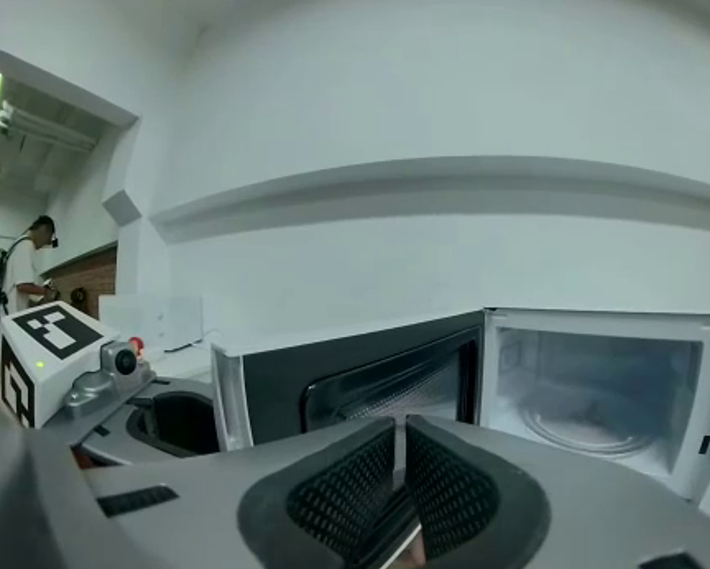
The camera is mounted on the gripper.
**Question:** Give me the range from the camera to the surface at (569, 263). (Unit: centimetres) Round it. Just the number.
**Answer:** 70

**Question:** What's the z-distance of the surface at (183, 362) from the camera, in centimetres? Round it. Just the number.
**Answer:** 89

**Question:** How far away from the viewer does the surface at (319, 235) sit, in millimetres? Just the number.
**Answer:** 1059

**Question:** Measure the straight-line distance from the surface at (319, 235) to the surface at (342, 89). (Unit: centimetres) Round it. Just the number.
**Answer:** 62

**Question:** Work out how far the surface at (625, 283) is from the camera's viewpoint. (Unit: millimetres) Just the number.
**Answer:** 611

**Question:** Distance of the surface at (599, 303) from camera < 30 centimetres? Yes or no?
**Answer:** no

